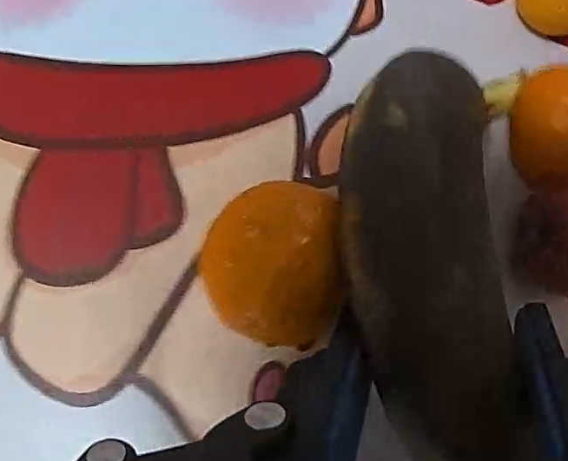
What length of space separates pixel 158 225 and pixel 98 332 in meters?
0.04

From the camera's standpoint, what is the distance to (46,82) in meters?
0.17

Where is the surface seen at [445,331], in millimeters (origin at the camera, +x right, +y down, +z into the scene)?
(28, 18, 91)

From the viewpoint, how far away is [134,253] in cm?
15.4

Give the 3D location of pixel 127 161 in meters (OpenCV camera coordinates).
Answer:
(-0.050, -0.020, 0.161)

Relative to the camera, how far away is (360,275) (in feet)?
0.33

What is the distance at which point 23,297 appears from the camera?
15.0 cm

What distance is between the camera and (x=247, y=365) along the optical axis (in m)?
0.15

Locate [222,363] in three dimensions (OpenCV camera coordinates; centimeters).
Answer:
(-1.8, 3.7, 14.8)

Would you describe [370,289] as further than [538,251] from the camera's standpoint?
No

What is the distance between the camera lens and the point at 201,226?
15.7 centimetres

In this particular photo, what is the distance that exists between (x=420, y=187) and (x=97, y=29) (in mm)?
136

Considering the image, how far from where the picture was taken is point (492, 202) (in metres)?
0.16

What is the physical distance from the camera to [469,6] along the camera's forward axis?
18.1 centimetres

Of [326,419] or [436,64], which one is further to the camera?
[436,64]

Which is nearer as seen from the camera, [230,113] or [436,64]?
[436,64]

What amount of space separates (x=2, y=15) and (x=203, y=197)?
0.11m

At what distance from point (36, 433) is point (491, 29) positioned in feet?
0.68

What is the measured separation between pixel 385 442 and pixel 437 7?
0.495 feet

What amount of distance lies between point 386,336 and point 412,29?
0.12 m

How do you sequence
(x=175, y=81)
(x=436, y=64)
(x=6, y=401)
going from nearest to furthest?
(x=436, y=64), (x=6, y=401), (x=175, y=81)

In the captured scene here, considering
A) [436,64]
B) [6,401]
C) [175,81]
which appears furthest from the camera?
[175,81]

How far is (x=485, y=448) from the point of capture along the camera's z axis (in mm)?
93
